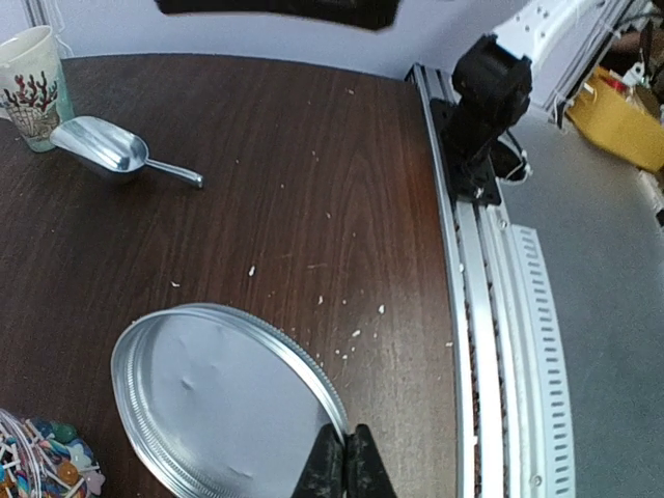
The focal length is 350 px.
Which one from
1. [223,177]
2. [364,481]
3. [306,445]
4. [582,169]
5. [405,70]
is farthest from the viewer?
[405,70]

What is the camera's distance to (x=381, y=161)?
1.292ft

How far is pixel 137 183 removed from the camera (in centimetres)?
32.1

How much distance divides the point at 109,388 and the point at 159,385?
6.87 inches

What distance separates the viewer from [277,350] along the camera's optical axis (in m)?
0.089

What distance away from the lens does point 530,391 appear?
0.920ft

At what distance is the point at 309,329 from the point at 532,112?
22.08 inches

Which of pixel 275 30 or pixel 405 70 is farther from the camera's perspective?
pixel 405 70

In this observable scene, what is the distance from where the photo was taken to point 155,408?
11.0 cm

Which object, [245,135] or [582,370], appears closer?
[582,370]

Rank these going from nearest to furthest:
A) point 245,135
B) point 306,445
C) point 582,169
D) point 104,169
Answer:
point 306,445 < point 104,169 < point 245,135 < point 582,169

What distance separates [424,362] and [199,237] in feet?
0.753

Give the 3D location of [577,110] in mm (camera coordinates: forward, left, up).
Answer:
(539, -467, 295)

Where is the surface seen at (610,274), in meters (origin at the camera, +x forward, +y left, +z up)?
(0.375, -0.364, -0.020)

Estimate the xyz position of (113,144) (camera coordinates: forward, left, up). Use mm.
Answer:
(287, 228, 115)

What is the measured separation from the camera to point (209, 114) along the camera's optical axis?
1.273 ft

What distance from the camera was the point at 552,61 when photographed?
0.477 metres

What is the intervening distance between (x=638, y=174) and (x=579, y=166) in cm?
23.6

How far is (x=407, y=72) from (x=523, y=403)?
0.549 meters

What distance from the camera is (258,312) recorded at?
27.9cm

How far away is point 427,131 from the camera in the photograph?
1.454 feet

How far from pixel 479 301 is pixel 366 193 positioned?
16.1 cm

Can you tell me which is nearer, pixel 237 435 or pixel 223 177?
pixel 237 435
